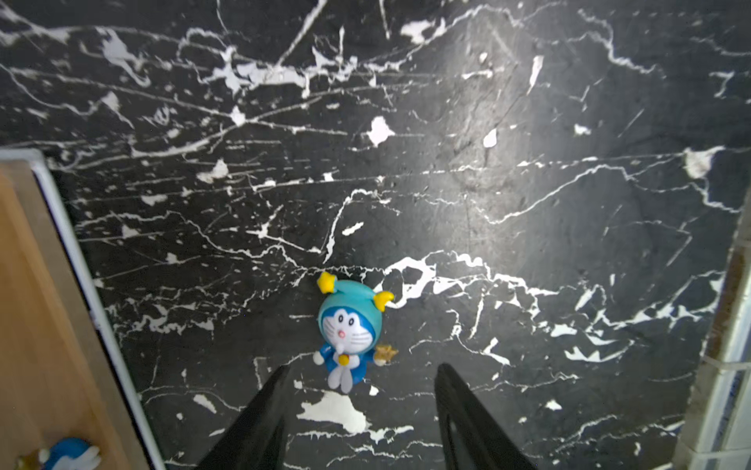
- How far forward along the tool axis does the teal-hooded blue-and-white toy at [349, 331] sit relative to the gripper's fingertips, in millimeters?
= 19
